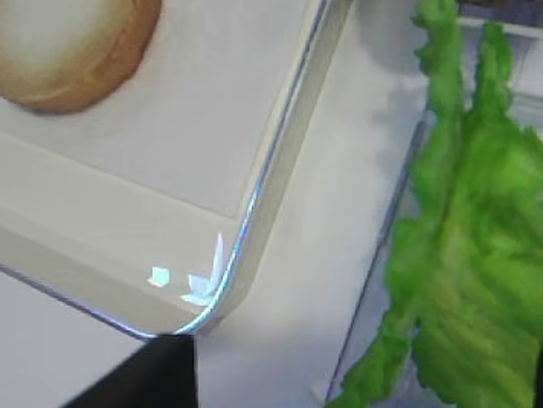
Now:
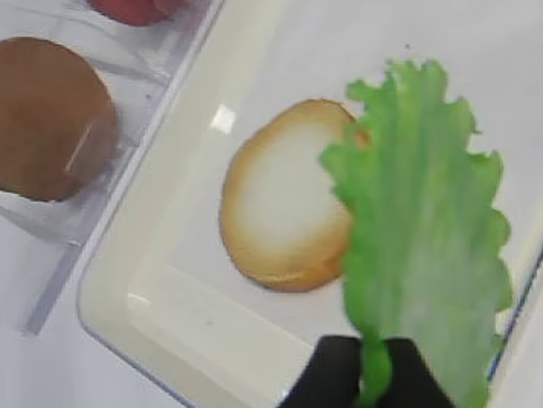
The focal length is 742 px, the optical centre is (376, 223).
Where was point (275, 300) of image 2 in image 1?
[48, 124]
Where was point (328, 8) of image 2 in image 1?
out of view
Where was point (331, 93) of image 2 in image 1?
out of view
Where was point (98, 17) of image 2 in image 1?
out of view
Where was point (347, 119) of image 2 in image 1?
out of view
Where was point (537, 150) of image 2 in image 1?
out of view
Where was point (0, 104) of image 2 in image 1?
out of view
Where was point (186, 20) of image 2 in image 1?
out of view
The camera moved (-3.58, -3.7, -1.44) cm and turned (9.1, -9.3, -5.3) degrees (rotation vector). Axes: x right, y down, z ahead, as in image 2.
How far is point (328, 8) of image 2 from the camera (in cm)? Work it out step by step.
Same point in image 1: out of view, so can't triangulate
Depth by eye ≈ 41.5 cm
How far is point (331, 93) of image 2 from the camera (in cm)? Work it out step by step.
Same point in image 1: out of view, so can't triangulate
Depth by eye ≈ 39.1 cm
